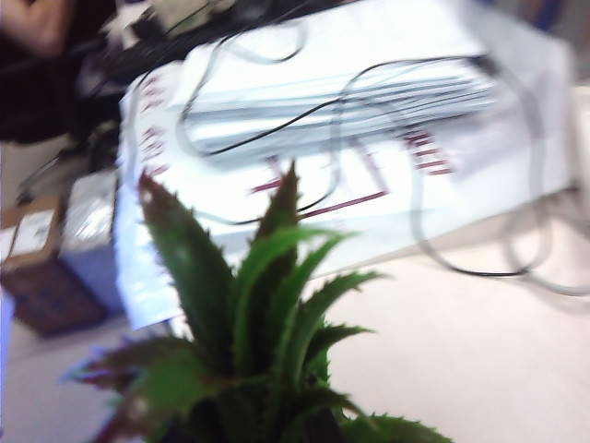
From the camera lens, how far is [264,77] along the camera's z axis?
45.3cm

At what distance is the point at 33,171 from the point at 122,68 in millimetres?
1237

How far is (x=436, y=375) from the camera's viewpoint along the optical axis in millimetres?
299

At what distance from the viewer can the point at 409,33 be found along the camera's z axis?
1.570 ft

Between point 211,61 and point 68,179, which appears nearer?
point 211,61

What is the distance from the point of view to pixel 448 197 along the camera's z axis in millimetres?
378

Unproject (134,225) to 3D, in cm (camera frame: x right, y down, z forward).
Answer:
(-16.3, 0.5, 41.2)

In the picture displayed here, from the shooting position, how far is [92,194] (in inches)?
47.37

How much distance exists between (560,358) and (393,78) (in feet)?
0.92

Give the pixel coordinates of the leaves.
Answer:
(277, 420)

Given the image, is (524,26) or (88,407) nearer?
(524,26)

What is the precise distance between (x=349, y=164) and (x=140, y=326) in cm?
24.1

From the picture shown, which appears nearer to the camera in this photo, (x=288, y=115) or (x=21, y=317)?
(x=288, y=115)

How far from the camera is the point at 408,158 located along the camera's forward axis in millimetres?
411

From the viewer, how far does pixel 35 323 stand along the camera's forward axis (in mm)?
1157

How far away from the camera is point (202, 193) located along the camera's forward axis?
41.8 centimetres

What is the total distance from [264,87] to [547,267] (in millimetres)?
314

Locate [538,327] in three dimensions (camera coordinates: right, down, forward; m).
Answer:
(0.179, 0.080, 0.316)
